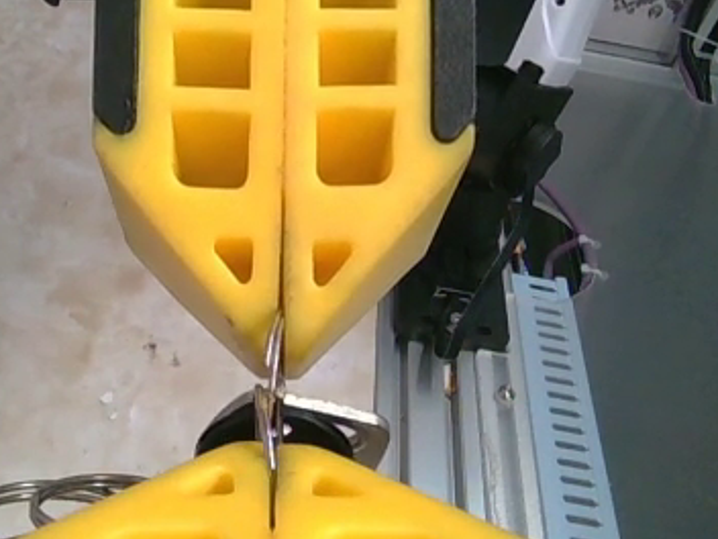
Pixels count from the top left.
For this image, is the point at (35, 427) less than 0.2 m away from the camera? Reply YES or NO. NO.
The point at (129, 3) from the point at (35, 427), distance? 0.348 m.
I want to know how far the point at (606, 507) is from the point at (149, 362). 0.256 m.
